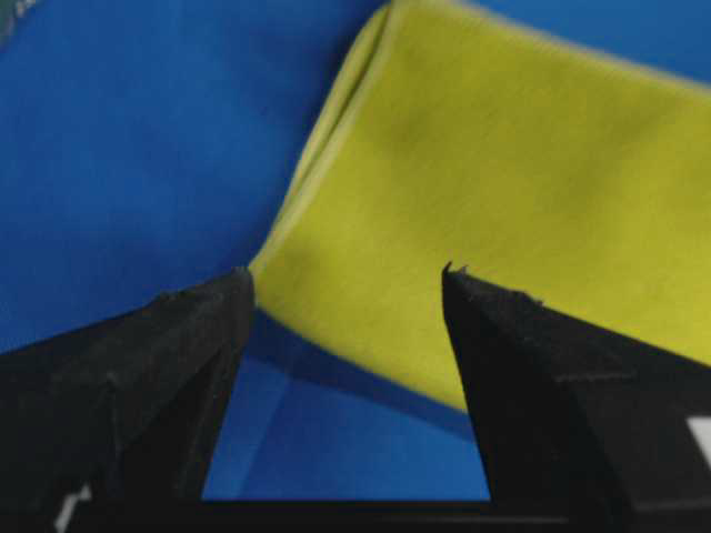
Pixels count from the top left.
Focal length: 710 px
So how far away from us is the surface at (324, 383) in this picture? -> 214mm
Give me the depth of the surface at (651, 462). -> 88mm
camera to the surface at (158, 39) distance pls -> 267mm
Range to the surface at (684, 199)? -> 228mm
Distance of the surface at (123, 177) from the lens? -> 244mm
